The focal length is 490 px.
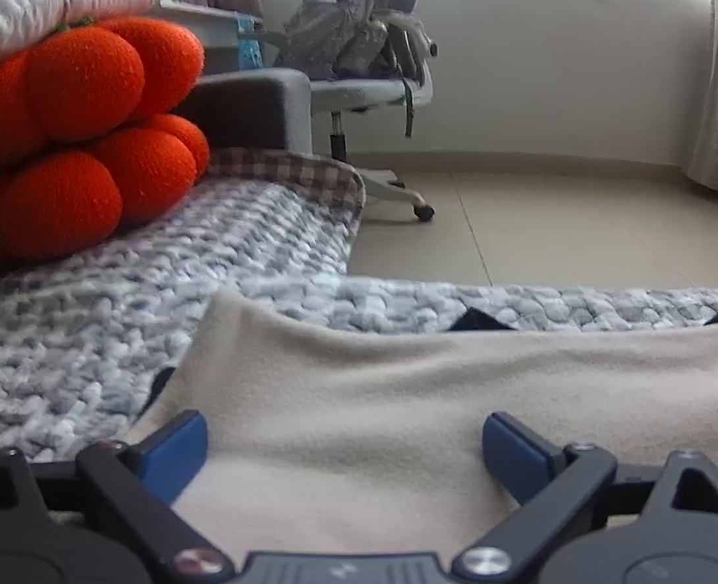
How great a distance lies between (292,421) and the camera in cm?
16.0

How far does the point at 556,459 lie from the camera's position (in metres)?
0.100

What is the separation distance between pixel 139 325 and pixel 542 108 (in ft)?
6.970

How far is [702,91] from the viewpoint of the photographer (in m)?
1.794

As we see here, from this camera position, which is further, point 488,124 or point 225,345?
point 488,124

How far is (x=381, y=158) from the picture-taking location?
6.934 ft

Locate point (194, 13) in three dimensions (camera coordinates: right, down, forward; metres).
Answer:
(-0.457, -0.794, 1.173)

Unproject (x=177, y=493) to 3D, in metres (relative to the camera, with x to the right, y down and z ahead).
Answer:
(-0.047, 0.052, 0.113)

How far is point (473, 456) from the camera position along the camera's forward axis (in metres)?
0.142

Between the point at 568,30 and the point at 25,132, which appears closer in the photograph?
the point at 25,132

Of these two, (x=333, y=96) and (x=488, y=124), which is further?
(x=488, y=124)

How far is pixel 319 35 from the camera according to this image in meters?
1.325

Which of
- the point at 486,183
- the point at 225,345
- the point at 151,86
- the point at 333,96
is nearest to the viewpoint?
the point at 225,345

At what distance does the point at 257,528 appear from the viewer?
11.6 cm

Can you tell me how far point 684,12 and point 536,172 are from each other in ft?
3.808

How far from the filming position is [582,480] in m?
0.082

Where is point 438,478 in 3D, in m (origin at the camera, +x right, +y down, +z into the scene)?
(0.024, 0.055, 0.137)

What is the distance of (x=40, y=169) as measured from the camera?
0.387 metres

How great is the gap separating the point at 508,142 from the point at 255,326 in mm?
2123

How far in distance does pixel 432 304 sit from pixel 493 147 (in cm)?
200.4

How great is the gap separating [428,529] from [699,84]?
2.562m

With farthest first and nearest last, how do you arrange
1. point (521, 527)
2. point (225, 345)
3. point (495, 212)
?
point (495, 212) > point (225, 345) > point (521, 527)

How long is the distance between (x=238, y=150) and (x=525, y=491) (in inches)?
24.86
